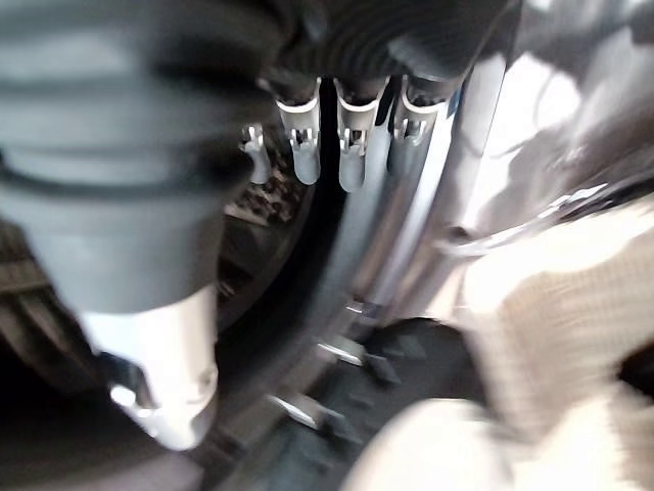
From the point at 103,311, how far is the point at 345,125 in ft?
0.389

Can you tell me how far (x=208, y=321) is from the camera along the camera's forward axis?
3.25 inches

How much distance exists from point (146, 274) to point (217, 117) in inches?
1.33

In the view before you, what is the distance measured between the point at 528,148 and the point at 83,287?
31.5 centimetres

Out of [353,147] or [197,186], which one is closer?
[197,186]

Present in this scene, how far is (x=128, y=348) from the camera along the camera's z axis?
0.076m

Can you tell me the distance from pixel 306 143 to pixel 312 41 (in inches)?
3.44

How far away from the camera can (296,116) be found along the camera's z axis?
5.21 inches

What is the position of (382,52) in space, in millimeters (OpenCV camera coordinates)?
(15, -44, 69)

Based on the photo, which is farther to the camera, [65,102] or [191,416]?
[191,416]

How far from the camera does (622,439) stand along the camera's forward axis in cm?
21.3

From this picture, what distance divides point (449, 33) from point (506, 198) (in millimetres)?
249

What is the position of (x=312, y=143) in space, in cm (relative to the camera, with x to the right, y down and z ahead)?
(0.0, -5.5, 15.1)

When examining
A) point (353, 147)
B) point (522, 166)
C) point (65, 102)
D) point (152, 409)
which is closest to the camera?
point (65, 102)

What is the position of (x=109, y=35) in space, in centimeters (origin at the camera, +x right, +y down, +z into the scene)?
(-2.5, -2.8, 4.0)

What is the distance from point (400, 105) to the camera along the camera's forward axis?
124mm

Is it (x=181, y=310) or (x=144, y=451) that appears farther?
(x=144, y=451)

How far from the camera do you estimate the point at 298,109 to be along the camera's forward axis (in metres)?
0.129

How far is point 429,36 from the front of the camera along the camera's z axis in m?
0.066

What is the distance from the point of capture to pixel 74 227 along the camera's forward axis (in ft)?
0.179

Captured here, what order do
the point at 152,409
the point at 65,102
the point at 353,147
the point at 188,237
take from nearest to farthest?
the point at 65,102, the point at 188,237, the point at 152,409, the point at 353,147

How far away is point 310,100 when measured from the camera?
126 mm

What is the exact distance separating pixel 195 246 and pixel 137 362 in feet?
0.118
